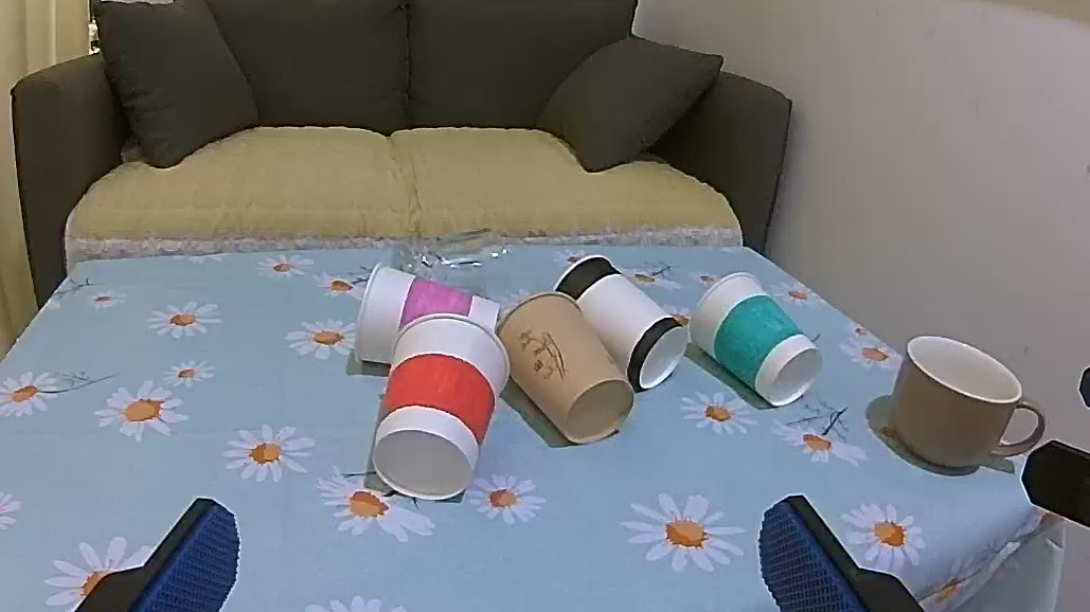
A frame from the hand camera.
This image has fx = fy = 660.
- If this photo were mirrored by mistake, on which side of the brown cup seen at 555,353 would the teal-banded cup seen at 738,324 appear, left or right?
- Left.
- If something is placed just left of the teal-banded cup seen at 738,324 in the picture, is it on the side of the teal-banded cup seen at 738,324 that faces the brown cup seen at 555,353?
- Yes.
